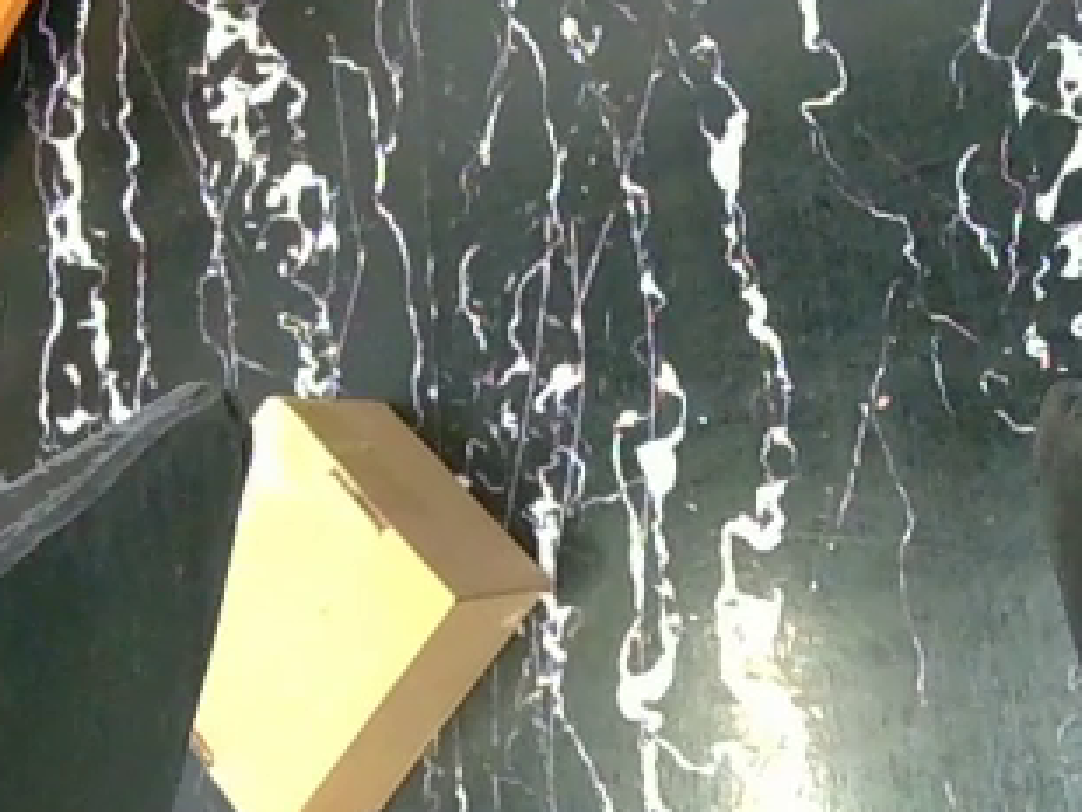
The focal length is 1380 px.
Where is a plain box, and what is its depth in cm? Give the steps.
Position in the image: (379, 586)
Endpoints: (208, 759), (435, 457)
Span in the image = sqrt((435 - 208)^2 + (759 - 457)^2) = 378 px
Actual span ≈ 12.5 cm
Depth = focal length * actual span / span in the image = 1380 * 12.5 / 378 = 45.6 cm
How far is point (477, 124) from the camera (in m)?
0.527
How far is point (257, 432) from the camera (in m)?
0.472
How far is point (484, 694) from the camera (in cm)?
48.7
